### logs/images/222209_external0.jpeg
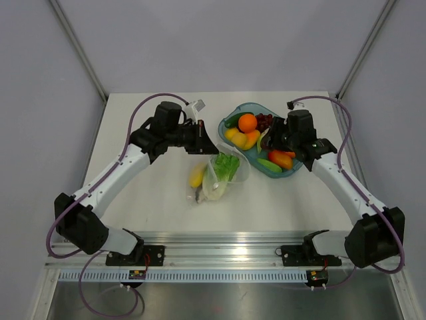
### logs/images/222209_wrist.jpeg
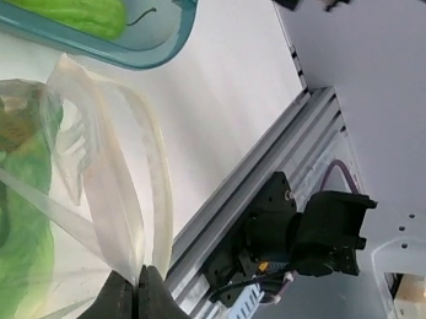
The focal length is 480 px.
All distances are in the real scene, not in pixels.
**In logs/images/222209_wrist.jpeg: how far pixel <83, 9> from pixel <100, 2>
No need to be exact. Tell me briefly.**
2 centimetres

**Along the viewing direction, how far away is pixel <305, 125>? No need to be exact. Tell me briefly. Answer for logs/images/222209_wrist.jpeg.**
Around 74 centimetres.

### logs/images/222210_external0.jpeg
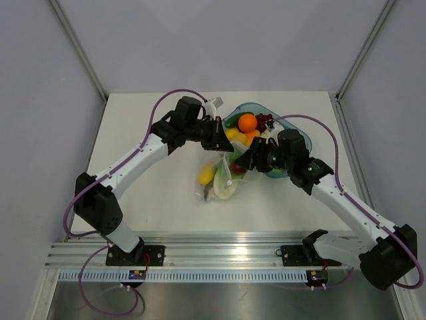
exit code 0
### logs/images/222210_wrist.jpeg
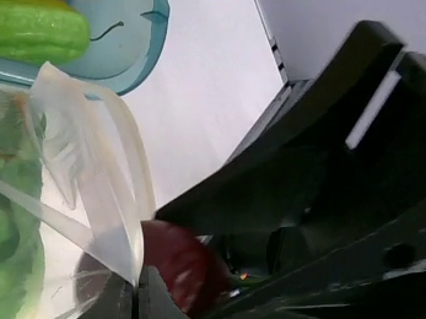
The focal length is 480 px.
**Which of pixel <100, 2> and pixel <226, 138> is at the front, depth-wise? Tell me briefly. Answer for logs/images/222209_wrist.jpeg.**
Pixel <100, 2> is closest.

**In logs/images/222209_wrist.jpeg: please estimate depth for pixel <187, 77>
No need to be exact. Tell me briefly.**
Estimated at 55 centimetres.

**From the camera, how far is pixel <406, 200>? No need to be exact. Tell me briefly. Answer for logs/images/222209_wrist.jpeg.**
The depth is 87 centimetres.

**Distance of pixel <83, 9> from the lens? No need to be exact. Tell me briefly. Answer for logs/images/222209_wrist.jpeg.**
Looks like 38 centimetres.

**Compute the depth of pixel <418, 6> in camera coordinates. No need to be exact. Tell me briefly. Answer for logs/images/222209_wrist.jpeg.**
About 68 centimetres from the camera.

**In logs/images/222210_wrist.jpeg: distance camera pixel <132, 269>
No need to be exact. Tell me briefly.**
Approximately 13 centimetres.

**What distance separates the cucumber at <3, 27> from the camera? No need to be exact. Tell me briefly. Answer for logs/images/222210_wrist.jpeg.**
Around 31 centimetres.

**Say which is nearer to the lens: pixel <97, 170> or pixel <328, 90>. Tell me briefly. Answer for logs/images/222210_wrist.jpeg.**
That would be pixel <97, 170>.

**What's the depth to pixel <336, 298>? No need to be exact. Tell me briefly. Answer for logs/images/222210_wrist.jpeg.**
18 centimetres from the camera.

